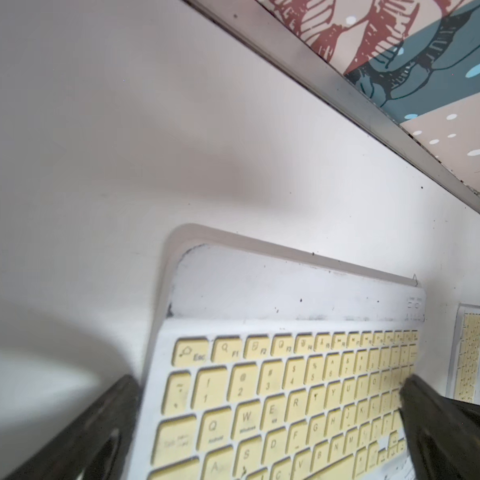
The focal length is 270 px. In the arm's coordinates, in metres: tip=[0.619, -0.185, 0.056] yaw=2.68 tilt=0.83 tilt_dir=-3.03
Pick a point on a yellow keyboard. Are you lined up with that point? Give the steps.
Yellow keyboard: at (280, 407)
Where the gripper would land if it went straight down: (226, 358)
Offset right in the picture ≈ 0.032 m
Offset up in the picture ≈ -0.035 m
Picture right, in the arm's axes = (cos(yaw), sin(yaw)) = (cos(2.68), sin(2.68)) = (-0.895, 0.445)
Picture up, in the arm's axes = (-sin(yaw), cos(yaw)) = (-0.445, -0.895)
Move = offset right * picture right + offset up * picture up = 0.032 * (-0.895, 0.445) + (-0.035) * (-0.445, -0.895) = (-0.013, 0.046) m
Goal = tip + move = (0.619, -0.185) + (-0.013, 0.046) = (0.606, -0.139) m
Length of the move = sqrt((-0.013)^2 + 0.046^2) = 0.048 m
Lined up (within 0.02 m)? 0.048 >= 0.02, so no
